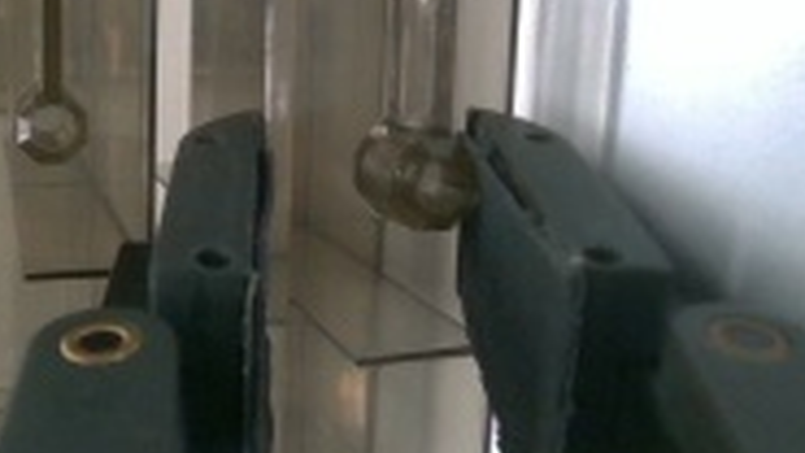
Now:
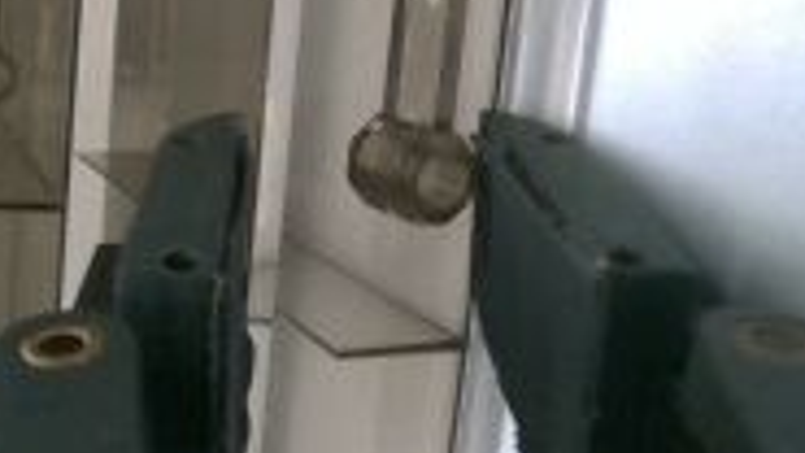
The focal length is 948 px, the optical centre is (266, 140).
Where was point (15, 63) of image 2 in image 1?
[84, 109]
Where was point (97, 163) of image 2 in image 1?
hidden
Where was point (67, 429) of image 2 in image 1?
on the gripper
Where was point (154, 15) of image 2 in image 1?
[241, 39]
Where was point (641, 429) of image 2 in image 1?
on the gripper
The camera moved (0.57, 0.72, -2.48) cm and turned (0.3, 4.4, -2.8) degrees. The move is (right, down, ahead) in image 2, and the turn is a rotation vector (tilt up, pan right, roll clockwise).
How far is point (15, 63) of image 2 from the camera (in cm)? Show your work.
Same point in image 1: (84, 109)
Lens distortion: small
Without the rotation = (84, 109) rotated by (-0.3, -4.4, 2.8) degrees = (9, 103)
Disparity in y = 103 - 63 = 40 px
Pixels from centre = 103 - 140 = -37 px
Depth = (focal length * move down - pixels from centre * move ahead) / disparity = (948 * 0.72 - (-37) * (-2.48)) / 40 = (682.56 - 91.76) / 40 = 590.8 / 40 = 14.8 cm
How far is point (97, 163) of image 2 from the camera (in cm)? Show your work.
Same point in image 1: hidden, so can't triangulate
Estimated depth ~ 16.4 cm
